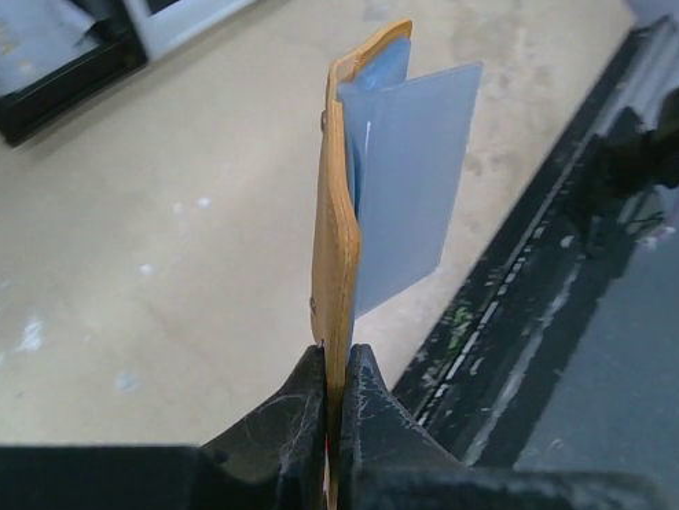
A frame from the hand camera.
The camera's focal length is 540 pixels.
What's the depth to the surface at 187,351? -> Roughly 41.9 centimeters from the viewpoint.
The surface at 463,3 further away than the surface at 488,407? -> Yes
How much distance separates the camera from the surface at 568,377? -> I'd say 55.4 centimeters.
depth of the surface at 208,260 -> I'd estimate 43.9 centimeters.
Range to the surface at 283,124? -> Maybe 48.7 centimeters.
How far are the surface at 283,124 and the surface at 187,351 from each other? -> Just about 21.4 centimeters.
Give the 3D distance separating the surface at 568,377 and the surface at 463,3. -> Around 43.1 centimeters.
